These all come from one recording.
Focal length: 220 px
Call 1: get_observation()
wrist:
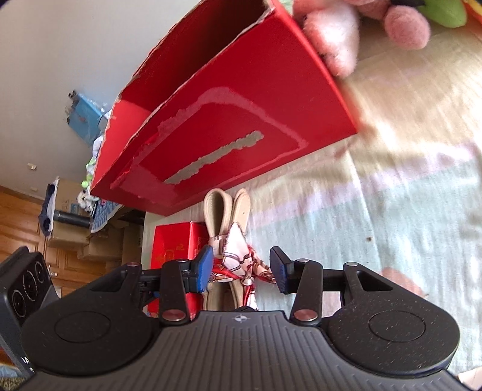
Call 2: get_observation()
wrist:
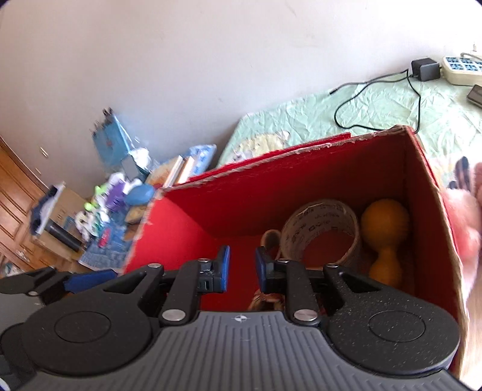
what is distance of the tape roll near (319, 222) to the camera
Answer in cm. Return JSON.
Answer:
{"estimate_cm": 22.9}
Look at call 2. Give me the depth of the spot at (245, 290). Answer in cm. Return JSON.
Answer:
{"estimate_cm": 24.6}
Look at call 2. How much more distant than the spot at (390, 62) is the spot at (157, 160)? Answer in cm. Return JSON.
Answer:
{"estimate_cm": 41.5}
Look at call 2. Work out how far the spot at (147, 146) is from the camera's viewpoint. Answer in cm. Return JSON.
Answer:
{"estimate_cm": 72.3}
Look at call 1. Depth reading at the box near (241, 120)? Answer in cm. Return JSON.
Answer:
{"estimate_cm": 14.1}
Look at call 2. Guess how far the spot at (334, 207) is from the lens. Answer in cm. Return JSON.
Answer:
{"estimate_cm": 20.2}
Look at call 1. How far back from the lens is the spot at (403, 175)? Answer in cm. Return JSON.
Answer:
{"estimate_cm": 12.2}
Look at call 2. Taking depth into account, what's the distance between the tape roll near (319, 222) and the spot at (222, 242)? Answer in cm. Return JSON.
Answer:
{"estimate_cm": 14.3}
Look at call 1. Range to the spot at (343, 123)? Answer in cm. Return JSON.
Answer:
{"estimate_cm": 14.5}
